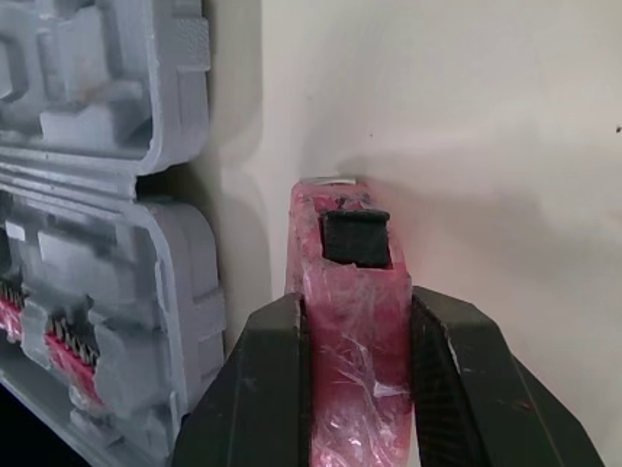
Which one is closer up, pixel <577, 28> or pixel <219, 100>?
[A] pixel <577, 28>
[B] pixel <219, 100>
A
In three-dimensional space, how far apart are pixel <435, 32> and pixel <60, 138>?
[A] 12.2 in
[B] 5.6 in
[C] 2.6 in
[D] 26.3 in
B
Depth of pixel <605, 369> from the viewer?
[A] 6.7 in
[B] 3.9 in
B
When you look at this photo, can you tell me which of the two, pixel <435, 32> or pixel <193, 276>, is positioned farther away from the camera that took it?
[A] pixel <193, 276>
[B] pixel <435, 32>
A
